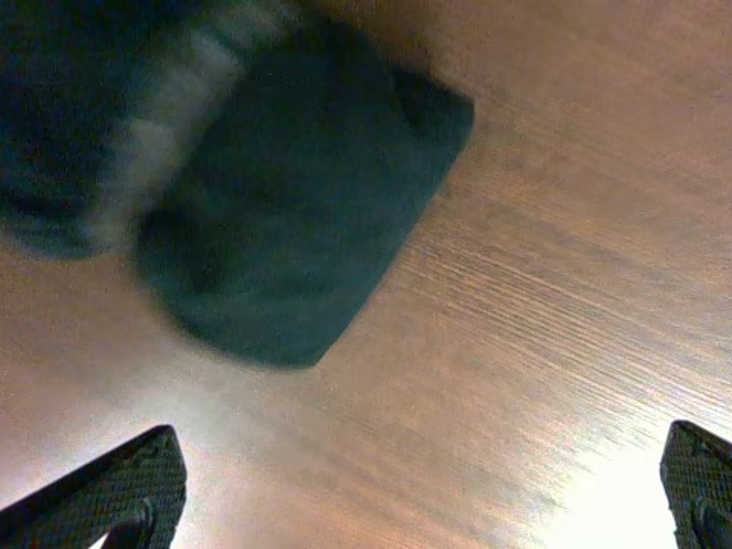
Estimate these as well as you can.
Q1. How big is the sideways gap from the hand to the black garment at x=278, y=226, and which way?
A: right by 5.2 cm
B: left by 5.2 cm
A1. B

Q2. What's the along-axis gap between the gripper tips and the black garment at x=278, y=226?
A: 9.2 cm
B: 18.5 cm
A2. A

Q3. In the gripper frame, where vertically is the black garment at x=278, y=226 compared with the gripper's line of pointing?
A3. up by 1.2 cm

